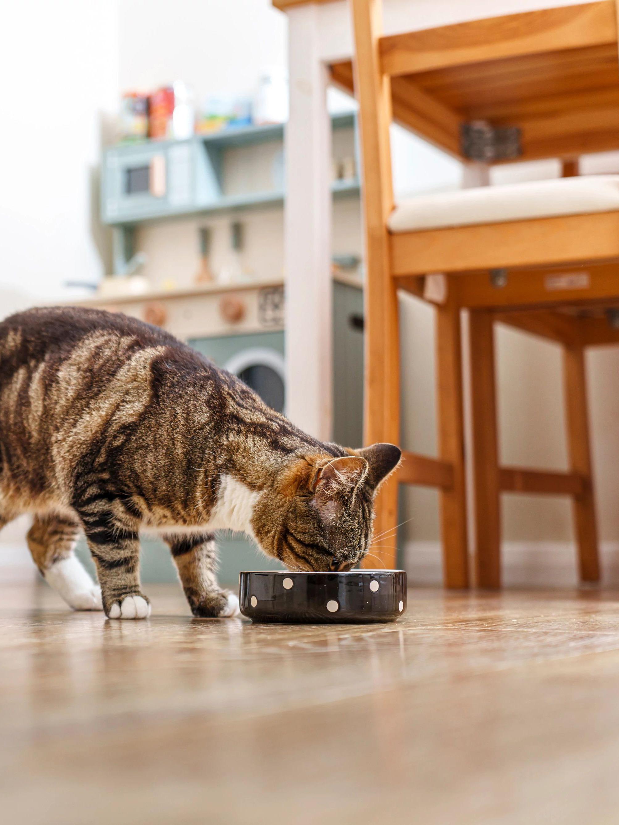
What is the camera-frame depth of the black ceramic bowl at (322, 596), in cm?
128.4
